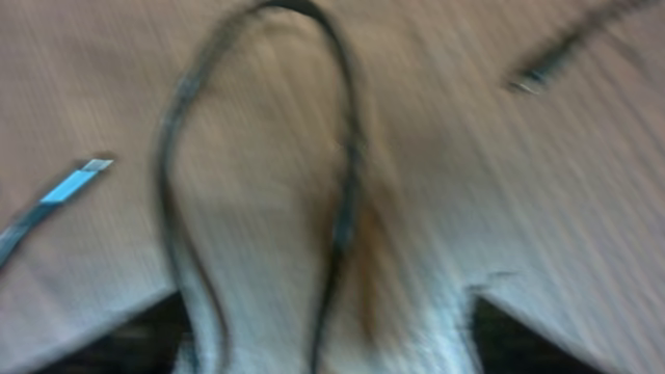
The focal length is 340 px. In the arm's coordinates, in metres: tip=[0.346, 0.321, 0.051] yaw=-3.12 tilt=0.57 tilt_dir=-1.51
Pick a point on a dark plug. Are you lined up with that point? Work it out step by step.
Dark plug: at (535, 76)
Spot straight below the gripper: (333, 276)
Gap right in the image ≈ 0.093 m
Gap up in the image ≈ 0.093 m
Image right, in the arm's axes = (cos(yaw), sin(yaw)) = (cos(-3.12), sin(-3.12)) = (-1.000, -0.022)
Image up, in the arm's axes = (-sin(yaw), cos(yaw)) = (0.022, -1.000)
Move = gap right × image right + gap up × image up = 0.093 × (-1.000, -0.022) + 0.093 × (0.022, -1.000) = (-0.091, -0.095) m
New position = tip + move = (0.346, 0.321) + (-0.091, -0.095) = (0.255, 0.226) m
Length of the move = √((-0.091)² + (-0.095)²) = 0.132 m
Lined up (within 0.02 m)? 0.132 ≥ 0.02, so no
